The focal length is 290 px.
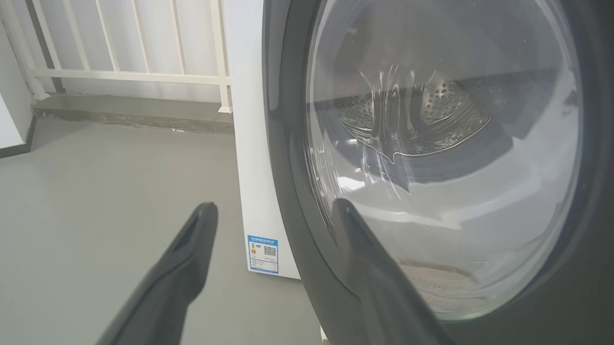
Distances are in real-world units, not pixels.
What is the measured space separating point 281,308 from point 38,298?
528mm

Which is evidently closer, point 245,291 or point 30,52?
point 245,291

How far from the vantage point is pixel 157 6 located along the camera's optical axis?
1.101 metres

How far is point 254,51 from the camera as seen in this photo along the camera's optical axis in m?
0.398

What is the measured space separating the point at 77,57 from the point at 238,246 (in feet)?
4.081

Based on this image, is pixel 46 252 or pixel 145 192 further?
pixel 145 192

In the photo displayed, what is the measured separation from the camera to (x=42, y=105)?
1.241m

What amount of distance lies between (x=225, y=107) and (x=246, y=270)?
80.9cm

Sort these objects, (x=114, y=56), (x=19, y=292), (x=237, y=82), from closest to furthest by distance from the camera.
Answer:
(x=237, y=82) → (x=19, y=292) → (x=114, y=56)

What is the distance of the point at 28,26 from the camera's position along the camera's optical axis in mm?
1137

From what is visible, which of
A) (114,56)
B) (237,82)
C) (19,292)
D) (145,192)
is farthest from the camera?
(114,56)

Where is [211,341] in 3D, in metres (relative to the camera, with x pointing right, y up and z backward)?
(-0.181, -0.318, -0.549)

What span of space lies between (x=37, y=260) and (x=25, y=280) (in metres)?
0.058

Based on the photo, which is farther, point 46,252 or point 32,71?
point 32,71

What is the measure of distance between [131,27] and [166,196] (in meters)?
0.801

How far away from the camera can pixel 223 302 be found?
61.6 cm

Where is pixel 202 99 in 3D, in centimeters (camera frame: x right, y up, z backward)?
(-50.0, 34.4, -134.0)

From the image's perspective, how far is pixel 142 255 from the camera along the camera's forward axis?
0.700 metres

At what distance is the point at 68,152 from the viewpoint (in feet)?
3.519

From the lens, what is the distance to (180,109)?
1.262m

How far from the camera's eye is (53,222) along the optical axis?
0.765 metres

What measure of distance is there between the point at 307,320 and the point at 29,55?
1.638 m

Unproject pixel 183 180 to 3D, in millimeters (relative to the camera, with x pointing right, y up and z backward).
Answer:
(-418, -28, -962)
